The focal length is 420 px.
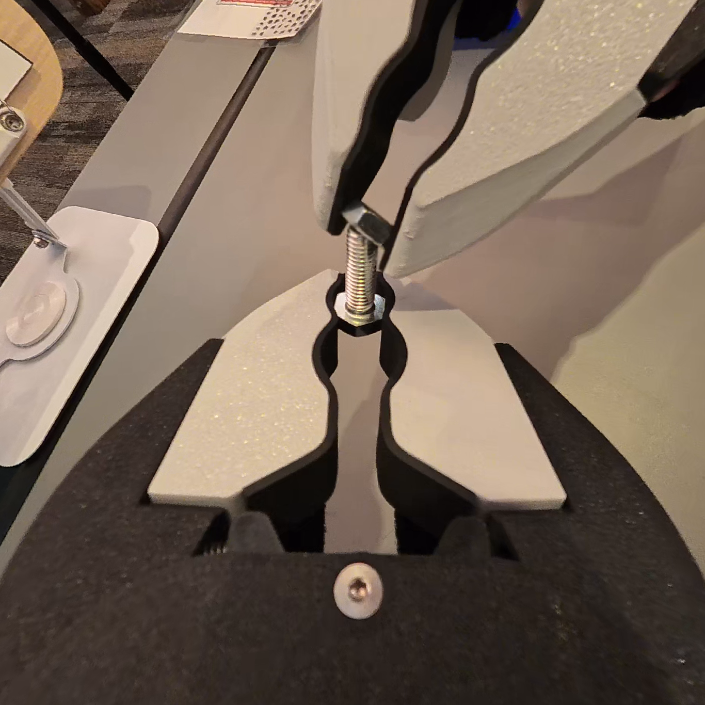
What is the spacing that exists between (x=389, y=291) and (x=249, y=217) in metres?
0.273

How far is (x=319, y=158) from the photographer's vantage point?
0.297 feet

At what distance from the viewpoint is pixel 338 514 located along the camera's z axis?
0.253 m

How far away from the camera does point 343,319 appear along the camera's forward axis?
111 millimetres

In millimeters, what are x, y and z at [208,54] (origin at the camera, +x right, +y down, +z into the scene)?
(-169, -351, 446)

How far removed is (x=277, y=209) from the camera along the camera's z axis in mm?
338

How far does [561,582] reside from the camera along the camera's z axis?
0.191 ft

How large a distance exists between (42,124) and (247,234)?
15.1 cm

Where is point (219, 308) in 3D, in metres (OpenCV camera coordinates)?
(-0.104, -0.038, 0.326)

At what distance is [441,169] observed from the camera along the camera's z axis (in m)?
0.075

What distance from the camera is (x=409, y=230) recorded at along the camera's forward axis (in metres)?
0.083

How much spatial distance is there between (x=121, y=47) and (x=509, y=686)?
2817 millimetres

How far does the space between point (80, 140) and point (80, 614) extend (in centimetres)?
237.5

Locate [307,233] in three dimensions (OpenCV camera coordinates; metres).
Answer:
(-0.036, -0.098, 0.321)

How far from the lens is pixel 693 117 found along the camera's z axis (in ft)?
0.809

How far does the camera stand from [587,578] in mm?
58

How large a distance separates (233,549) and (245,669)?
15mm
